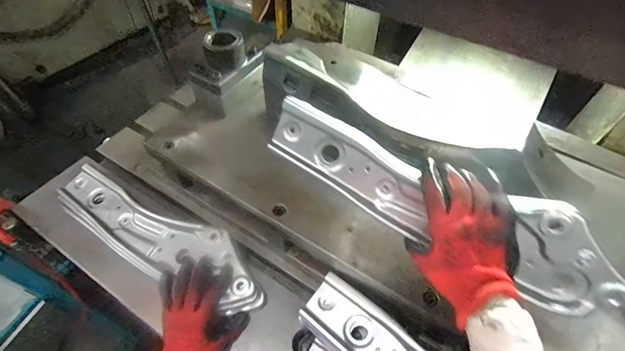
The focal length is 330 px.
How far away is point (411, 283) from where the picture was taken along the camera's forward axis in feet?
1.504

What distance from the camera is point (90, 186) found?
2.128ft

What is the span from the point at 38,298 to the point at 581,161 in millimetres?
1236

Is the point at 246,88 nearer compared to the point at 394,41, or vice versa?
the point at 246,88

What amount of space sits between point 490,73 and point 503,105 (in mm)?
136

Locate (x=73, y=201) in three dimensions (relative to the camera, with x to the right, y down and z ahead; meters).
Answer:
(-0.456, 0.049, 0.633)

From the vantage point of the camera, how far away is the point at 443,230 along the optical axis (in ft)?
1.117

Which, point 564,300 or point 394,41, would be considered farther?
point 394,41

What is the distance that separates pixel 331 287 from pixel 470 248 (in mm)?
232

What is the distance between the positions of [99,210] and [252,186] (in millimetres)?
322

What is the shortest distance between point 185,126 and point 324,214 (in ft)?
1.068

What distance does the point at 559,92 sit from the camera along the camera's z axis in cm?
100.3

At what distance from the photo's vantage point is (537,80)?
105.0cm

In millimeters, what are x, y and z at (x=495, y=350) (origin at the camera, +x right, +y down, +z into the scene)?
(159, 152, 290)

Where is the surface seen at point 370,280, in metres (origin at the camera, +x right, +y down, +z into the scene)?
(0.084, 0.152, 0.478)

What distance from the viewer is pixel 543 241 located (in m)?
0.359

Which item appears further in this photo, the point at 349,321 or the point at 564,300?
the point at 349,321

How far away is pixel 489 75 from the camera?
1.084m

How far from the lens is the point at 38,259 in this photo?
2.369ft

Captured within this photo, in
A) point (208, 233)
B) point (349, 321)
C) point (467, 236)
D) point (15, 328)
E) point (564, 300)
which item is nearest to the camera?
point (467, 236)

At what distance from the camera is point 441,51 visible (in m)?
1.124

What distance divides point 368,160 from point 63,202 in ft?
1.958

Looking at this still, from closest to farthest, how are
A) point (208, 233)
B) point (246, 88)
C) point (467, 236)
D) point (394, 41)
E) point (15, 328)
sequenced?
1. point (467, 236)
2. point (208, 233)
3. point (246, 88)
4. point (15, 328)
5. point (394, 41)
